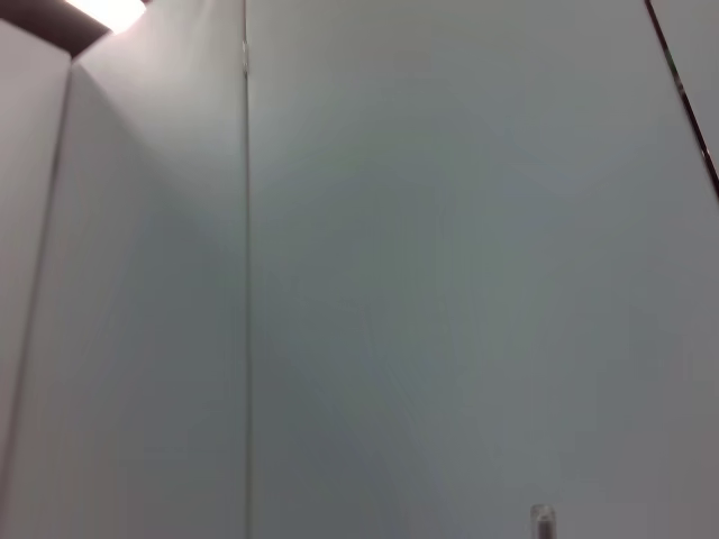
point (x=179, y=253) compared to point (x=467, y=215), nearer ... point (x=467, y=215)
viewer distance to point (x=73, y=241) (inches) ... 35
estimated depth of point (x=354, y=416) (inches) ... 21
